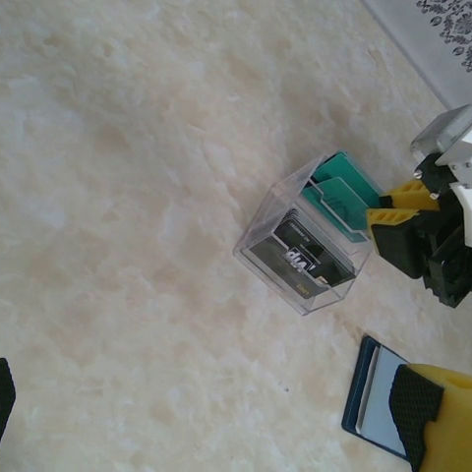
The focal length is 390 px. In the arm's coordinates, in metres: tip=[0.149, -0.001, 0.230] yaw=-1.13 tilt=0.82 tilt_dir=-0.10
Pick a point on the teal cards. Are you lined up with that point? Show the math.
Teal cards: at (344, 192)
Spot straight below the gripper: (54, 343)
Error right in the picture: about 0.246 m
Error up in the picture: about 0.142 m
Picture right, in the arm's axes = (cos(yaw), sin(yaw)) = (cos(-1.13), sin(-1.13)) = (0.427, -0.904)
Picture up, in the arm's axes = (-sin(yaw), cos(yaw)) = (0.904, 0.427)
Move = error right * picture right + error up * picture up = 0.246 * (0.427, -0.904) + 0.142 * (0.904, 0.427) = (0.233, -0.162) m
New position = tip + move = (0.149, -0.001) + (0.233, -0.162) = (0.382, -0.163) m
Length of the move = sqrt(0.233^2 + (-0.162)^2) = 0.284 m
Lined up (within 0.02 m)? 0.284 >= 0.02, so no
